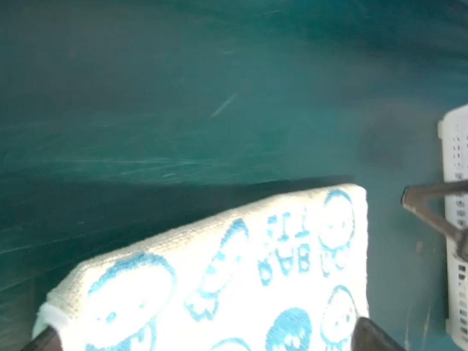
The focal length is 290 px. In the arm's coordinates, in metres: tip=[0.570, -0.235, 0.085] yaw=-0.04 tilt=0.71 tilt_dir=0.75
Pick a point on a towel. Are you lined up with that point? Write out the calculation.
Towel: pixel (222, 308)
Going straight down, the gripper lands at: (143, 262)
Offset right in the picture ≈ 0.049 m
Offset up in the picture ≈ -0.035 m
Picture right, in the arm's axes = (cos(yaw), sin(yaw)) = (cos(-0.04), sin(-0.04)) = (0.999, -0.040)
Picture up, in the arm's axes = (-sin(yaw), cos(yaw)) = (0.040, 0.999)
Move = offset right * picture right + offset up * picture up = 0.049 * (0.999, -0.040) + (-0.035) * (0.040, 0.999) = (0.048, -0.037) m
Target = tip + move = (0.570, -0.235) + (0.048, -0.037) = (0.618, -0.272) m
Length of the move = sqrt(0.048^2 + (-0.037)^2) = 0.061 m
Lined up (within 0.02 m)? 0.061 >= 0.02, so no
